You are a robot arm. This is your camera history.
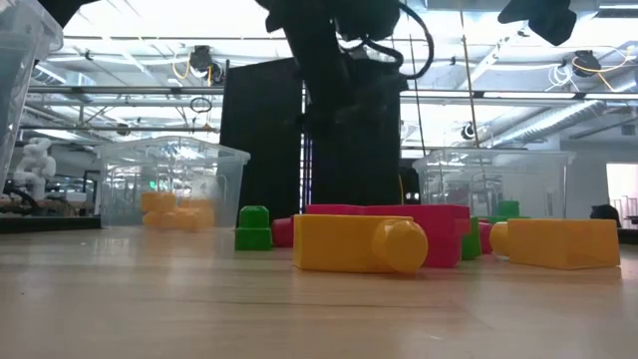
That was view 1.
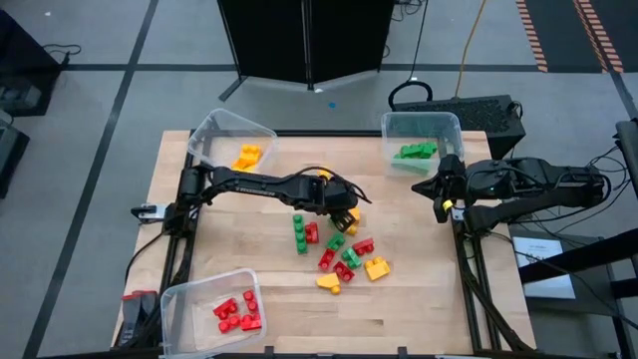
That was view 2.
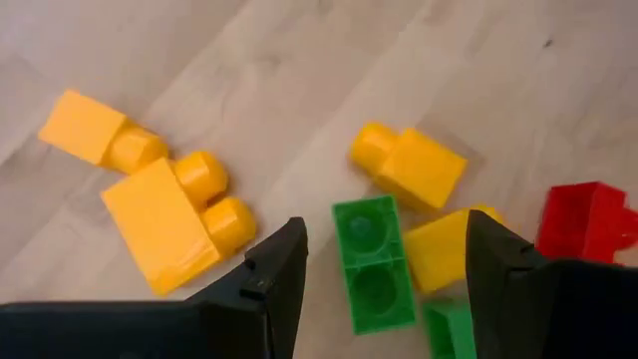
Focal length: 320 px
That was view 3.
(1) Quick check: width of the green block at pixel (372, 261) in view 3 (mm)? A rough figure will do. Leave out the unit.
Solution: 31
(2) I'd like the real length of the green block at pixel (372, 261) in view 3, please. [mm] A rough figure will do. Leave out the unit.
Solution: 63
